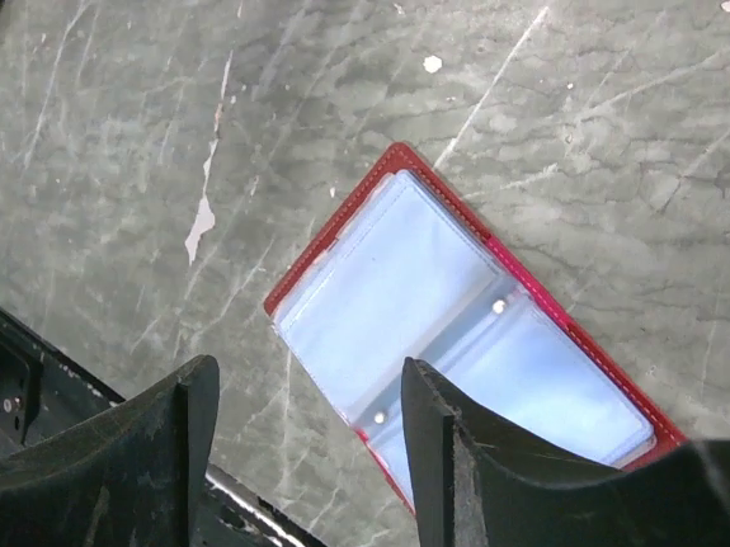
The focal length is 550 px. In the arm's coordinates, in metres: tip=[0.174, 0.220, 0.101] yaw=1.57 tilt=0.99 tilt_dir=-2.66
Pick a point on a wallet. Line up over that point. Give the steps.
Wallet: at (408, 286)
Going straight down, the gripper lands at: (437, 344)
Gap right in the picture ≈ -0.011 m
Gap up in the picture ≈ 0.023 m
Picture right, in the arm's axes = (cos(yaw), sin(yaw)) = (cos(1.57), sin(1.57)) = (0.001, 1.000)
Picture up, in the arm's axes = (-sin(yaw), cos(yaw)) = (-1.000, 0.001)
Move = gap right · picture right + gap up · picture up = -0.011 · (0.001, 1.000) + 0.023 · (-1.000, 0.001) = (-0.023, -0.011) m
New position = tip + move = (0.174, 0.220) + (-0.023, -0.011) = (0.151, 0.209) m
Distance to move = √((-0.023)² + (-0.011)²) = 0.025 m
Already lined up (within 0.02 m)? 0.025 ≥ 0.02, so no
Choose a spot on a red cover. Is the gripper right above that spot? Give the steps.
Red cover: at (400, 159)
Going straight down, the gripper lands at: (437, 344)
Gap right in the picture ≈ -0.020 m
Gap up in the picture ≈ 0.076 m
Picture right, in the arm's axes = (cos(yaw), sin(yaw)) = (cos(1.57), sin(1.57)) = (0.001, 1.000)
Picture up, in the arm's axes = (-sin(yaw), cos(yaw)) = (-1.000, 0.001)
Move = gap right · picture right + gap up · picture up = -0.020 · (0.001, 1.000) + 0.076 · (-1.000, 0.001) = (-0.076, -0.020) m
New position = tip + move = (0.174, 0.220) + (-0.076, -0.020) = (0.098, 0.200) m
Distance to move = √((-0.076)² + (-0.020)²) = 0.079 m
Lined up (within 0.02 m)? 0.079 ≥ 0.02, so no
